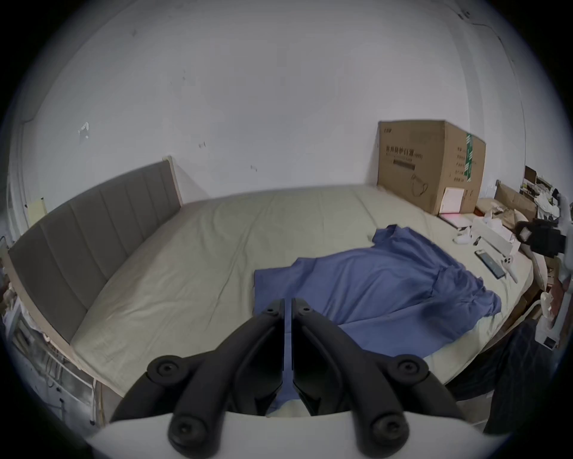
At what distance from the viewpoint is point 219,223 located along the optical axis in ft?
2.411

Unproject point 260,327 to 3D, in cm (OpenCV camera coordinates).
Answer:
(-1.3, 4.7, 7.3)

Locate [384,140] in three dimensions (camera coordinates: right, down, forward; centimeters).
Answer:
(69.8, -64.2, 96.9)

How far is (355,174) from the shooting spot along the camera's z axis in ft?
3.775

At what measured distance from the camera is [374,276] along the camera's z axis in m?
0.374

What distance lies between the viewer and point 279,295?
14.35 inches

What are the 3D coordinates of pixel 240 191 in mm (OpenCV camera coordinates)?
(-326, -269, 1140)

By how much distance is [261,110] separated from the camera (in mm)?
897

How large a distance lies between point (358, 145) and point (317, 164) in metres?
0.339

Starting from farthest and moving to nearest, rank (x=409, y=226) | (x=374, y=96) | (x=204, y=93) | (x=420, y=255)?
(x=374, y=96) → (x=204, y=93) → (x=409, y=226) → (x=420, y=255)

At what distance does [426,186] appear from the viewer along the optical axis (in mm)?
686

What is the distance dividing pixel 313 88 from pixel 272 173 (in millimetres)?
652

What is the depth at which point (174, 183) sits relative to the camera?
100.4cm

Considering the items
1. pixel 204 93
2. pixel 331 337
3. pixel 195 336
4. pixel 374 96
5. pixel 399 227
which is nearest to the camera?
pixel 331 337

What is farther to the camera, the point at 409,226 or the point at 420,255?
the point at 409,226

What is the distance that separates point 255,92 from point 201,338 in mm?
1226

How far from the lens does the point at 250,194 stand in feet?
3.572

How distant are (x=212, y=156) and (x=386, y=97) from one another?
134.6 cm

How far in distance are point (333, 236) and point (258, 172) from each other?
75.3 cm

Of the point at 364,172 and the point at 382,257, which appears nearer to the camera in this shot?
the point at 382,257

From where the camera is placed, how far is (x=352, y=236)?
1.825ft

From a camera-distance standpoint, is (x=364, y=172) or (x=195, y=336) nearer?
(x=195, y=336)

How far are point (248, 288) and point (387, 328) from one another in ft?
1.055
